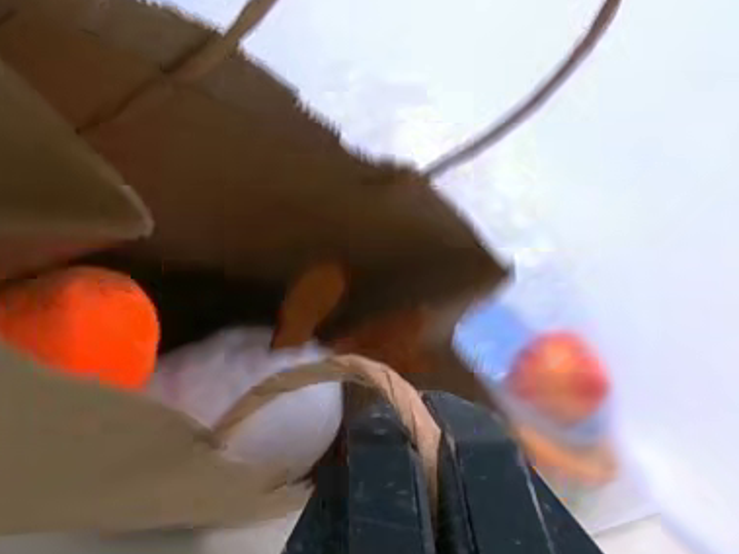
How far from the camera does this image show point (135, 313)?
0.214m

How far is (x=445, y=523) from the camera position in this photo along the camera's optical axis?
0.226 feet

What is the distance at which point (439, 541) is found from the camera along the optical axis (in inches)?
2.69

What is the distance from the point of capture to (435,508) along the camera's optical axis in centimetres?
7.2

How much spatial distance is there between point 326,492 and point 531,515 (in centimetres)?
1.9

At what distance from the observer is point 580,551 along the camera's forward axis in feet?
0.217

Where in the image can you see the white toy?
[293, 428]

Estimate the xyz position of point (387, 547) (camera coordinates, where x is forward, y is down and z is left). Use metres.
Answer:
(0.063, 0.023, -0.002)

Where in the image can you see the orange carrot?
(71, 324)

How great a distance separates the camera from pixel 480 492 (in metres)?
0.069

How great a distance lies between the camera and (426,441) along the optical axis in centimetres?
7.7

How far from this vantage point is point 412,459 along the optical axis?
0.241 ft

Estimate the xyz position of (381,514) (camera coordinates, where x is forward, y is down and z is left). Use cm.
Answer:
(6.6, 2.1, -0.1)
